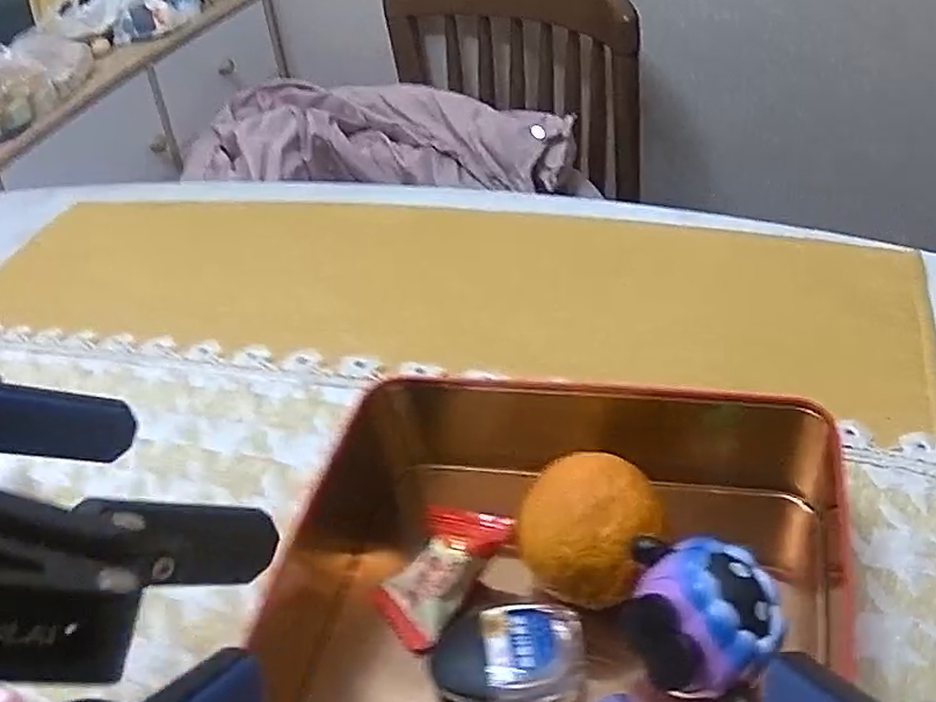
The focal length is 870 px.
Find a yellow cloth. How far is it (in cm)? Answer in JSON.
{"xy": [538, 294], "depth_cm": 47.4}
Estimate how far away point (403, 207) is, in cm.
56.6
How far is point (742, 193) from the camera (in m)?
1.195
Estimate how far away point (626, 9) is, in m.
0.861
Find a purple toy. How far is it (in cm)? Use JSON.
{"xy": [706, 619], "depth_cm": 24.9}
